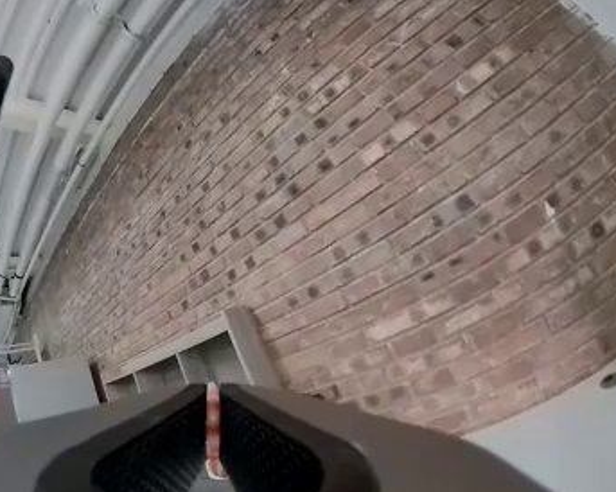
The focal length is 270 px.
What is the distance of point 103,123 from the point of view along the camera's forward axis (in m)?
1.094

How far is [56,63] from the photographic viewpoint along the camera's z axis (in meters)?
0.914

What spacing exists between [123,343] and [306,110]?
1405mm

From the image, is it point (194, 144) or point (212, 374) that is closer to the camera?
point (212, 374)

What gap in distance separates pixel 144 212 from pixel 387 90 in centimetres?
110.7

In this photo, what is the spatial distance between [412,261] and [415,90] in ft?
1.488

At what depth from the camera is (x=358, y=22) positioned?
0.779m

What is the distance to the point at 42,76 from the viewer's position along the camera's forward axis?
902 mm

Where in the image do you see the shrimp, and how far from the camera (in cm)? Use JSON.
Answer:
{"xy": [212, 433], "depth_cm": 9.0}

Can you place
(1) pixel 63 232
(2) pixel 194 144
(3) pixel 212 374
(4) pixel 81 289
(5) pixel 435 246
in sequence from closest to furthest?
(5) pixel 435 246 → (3) pixel 212 374 → (2) pixel 194 144 → (4) pixel 81 289 → (1) pixel 63 232

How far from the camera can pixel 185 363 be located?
802 millimetres

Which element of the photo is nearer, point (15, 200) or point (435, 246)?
point (435, 246)

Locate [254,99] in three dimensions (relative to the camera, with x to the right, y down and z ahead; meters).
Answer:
(-0.167, -0.533, 0.915)

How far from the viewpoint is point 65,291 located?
1507 mm

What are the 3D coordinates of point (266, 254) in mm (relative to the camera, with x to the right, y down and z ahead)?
(-129, 26, 869)

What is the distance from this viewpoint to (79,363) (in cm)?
115.0

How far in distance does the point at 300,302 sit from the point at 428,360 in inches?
14.87

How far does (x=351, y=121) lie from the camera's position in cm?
78.6
